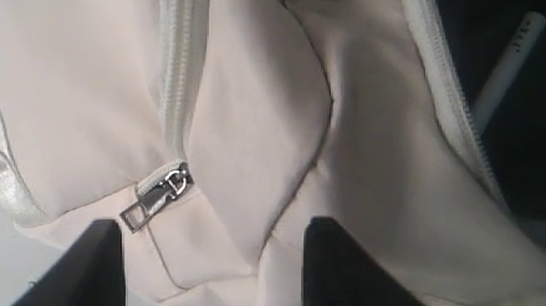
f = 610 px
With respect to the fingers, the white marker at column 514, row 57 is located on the right.
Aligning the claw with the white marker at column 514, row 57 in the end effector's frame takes 6.9 inches to the right and 1.2 inches down.
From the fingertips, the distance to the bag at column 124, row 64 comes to 6.1 inches.
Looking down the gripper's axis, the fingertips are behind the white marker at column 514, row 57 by 9.4 inches.
